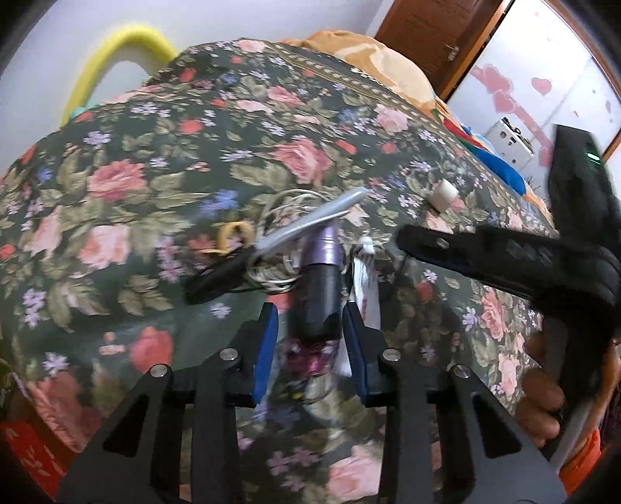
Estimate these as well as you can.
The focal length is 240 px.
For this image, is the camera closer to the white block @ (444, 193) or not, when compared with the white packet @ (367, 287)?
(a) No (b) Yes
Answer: (a) No
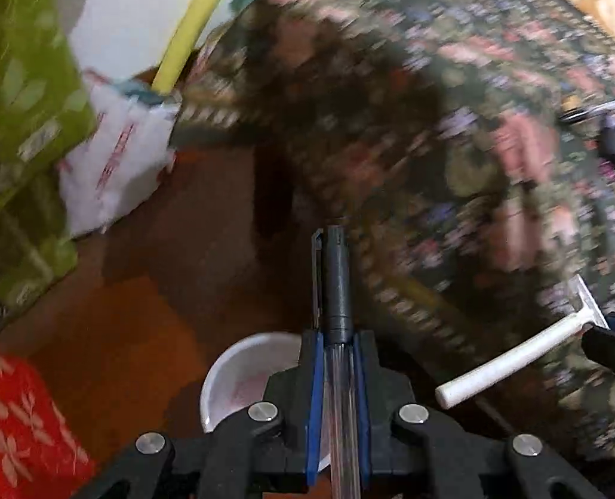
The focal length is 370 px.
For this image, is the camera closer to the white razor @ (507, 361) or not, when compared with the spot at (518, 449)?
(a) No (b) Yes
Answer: (a) No
